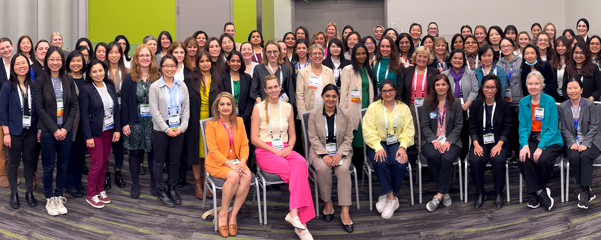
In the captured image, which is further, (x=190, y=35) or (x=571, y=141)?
(x=190, y=35)

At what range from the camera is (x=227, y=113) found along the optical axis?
148 inches

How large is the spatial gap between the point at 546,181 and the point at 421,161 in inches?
41.4

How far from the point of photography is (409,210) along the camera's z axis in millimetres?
4094

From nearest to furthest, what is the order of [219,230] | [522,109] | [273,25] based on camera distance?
[219,230] → [522,109] → [273,25]

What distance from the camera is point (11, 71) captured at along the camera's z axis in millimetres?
3727

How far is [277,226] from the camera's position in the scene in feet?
12.4

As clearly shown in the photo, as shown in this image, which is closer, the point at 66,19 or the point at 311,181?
the point at 311,181

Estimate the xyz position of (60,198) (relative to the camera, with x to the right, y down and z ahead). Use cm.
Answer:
(-201, 66, 395)

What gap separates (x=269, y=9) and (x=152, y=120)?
458 centimetres

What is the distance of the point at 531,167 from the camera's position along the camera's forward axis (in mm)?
4051

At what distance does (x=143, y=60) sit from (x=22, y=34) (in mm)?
3409

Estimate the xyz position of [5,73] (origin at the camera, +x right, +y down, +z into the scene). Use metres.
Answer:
(-2.80, -0.44, 4.47)

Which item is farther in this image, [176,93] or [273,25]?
[273,25]

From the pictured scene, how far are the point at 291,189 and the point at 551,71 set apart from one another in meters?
2.93

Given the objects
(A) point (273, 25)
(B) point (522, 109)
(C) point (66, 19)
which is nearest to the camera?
(B) point (522, 109)

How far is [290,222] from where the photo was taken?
11.9 ft

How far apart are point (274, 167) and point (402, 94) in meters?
1.61

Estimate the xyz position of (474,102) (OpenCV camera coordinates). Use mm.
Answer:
(1565, -161, 4254)

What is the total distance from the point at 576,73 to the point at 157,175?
415cm

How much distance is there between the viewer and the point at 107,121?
3994 mm

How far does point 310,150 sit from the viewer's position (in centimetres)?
403

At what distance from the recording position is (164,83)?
3.98 metres
